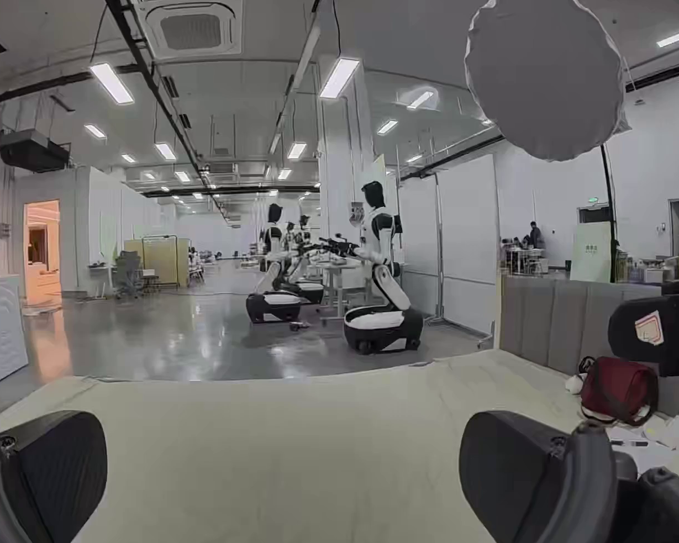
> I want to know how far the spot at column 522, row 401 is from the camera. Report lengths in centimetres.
Approx. 87.3 centimetres.
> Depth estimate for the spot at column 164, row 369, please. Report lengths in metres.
Approx. 2.324 metres.
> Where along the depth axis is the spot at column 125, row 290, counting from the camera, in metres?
Approx. 5.712 metres.
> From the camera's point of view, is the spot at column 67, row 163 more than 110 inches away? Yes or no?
Yes.
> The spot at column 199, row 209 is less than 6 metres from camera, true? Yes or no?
No.
